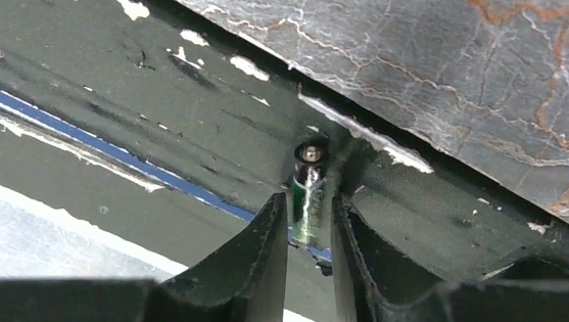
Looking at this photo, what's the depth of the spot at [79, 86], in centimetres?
14.1 centimetres.
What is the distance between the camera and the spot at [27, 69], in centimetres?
It's roughly 14.1 centimetres from the lens.
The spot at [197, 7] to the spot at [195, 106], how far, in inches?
I'd say 1.3 inches.
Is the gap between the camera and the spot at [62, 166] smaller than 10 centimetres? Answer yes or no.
no
